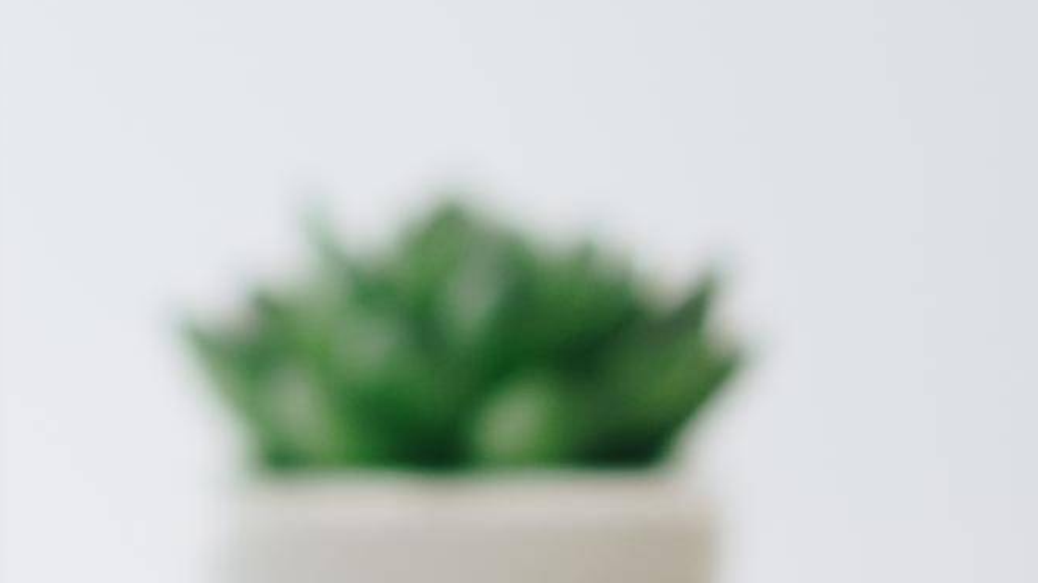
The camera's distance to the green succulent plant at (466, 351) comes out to 0.506 m.
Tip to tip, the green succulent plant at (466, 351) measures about 0.072 m.
